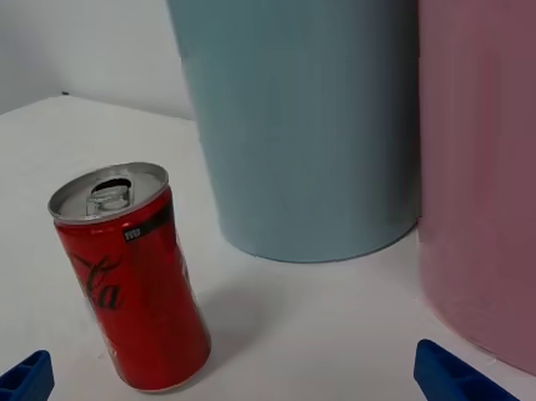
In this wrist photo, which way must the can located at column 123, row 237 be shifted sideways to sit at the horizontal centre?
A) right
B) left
A) right
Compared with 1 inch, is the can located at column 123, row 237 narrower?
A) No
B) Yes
A) No
